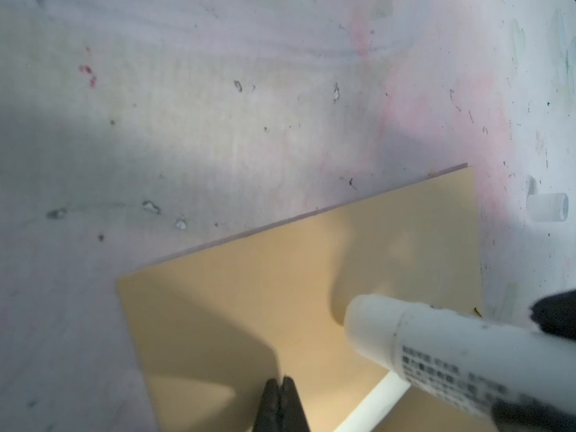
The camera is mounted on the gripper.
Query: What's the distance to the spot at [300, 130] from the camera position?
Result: I'd say 107 millimetres.
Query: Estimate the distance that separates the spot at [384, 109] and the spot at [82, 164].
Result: I'd say 131 millimetres.
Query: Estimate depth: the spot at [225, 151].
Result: The depth is 88 millimetres.
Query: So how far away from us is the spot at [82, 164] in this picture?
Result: It's about 66 millimetres away.
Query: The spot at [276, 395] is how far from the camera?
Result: Maybe 79 millimetres.
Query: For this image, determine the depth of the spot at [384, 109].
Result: 140 millimetres, roughly.
